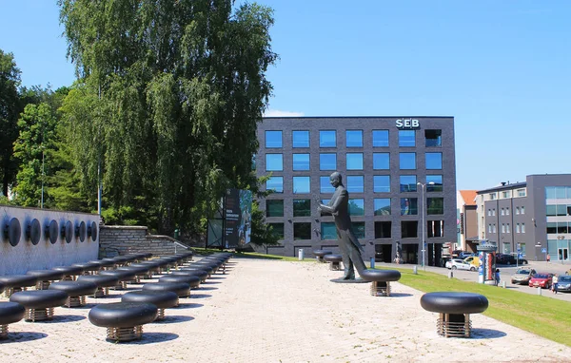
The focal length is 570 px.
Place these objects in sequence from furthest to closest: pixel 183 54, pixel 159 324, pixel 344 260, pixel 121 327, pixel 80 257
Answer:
pixel 183 54 > pixel 80 257 > pixel 344 260 > pixel 159 324 > pixel 121 327

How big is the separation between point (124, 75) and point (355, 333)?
27892 mm

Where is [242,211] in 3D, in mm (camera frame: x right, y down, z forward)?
(-2834, 1962, 37031)

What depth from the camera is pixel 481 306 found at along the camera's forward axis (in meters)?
9.91

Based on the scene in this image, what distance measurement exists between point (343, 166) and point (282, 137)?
8143 millimetres

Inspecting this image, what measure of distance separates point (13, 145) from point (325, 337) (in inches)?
2365

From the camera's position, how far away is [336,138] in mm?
68250

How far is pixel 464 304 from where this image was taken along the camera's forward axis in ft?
32.3

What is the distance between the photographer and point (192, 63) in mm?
34719

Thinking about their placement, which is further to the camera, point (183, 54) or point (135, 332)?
point (183, 54)

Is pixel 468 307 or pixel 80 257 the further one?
pixel 80 257

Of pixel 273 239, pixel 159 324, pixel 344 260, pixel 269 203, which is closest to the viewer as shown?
pixel 159 324

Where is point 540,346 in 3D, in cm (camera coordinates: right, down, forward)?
(420, 272, 933)

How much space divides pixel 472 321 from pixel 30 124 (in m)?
55.4

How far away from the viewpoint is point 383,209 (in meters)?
67.9

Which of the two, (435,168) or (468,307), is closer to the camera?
(468,307)

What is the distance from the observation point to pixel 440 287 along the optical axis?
67.1 ft

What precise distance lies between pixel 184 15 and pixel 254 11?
4568 mm

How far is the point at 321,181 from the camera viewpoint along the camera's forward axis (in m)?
68.0

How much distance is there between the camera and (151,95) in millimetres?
32156

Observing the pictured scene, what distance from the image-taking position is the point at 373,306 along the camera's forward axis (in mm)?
14070

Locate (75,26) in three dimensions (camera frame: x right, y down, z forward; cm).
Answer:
(-1288, -955, 3472)

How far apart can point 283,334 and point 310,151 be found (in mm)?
57843
